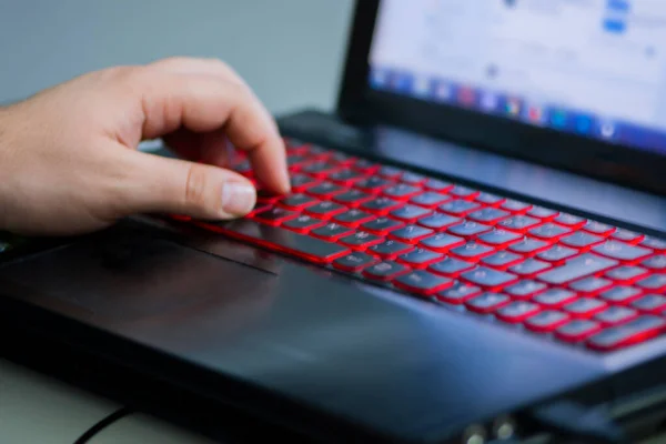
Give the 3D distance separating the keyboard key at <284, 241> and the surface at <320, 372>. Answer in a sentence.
The vector from the keyboard key at <284, 241> to the surface at <320, 372> has a length of 137 millimetres.
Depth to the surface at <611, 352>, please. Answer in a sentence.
Seen from the camera, the surface at <611, 352> lies at a depth of 584 millimetres.
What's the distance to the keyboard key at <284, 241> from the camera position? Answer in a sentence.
The distance from the camera to the keyboard key at <284, 241> is 700 millimetres.
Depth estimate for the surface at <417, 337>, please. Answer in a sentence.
As far as I can tell, the surface at <417, 337> is 599 millimetres from the camera.
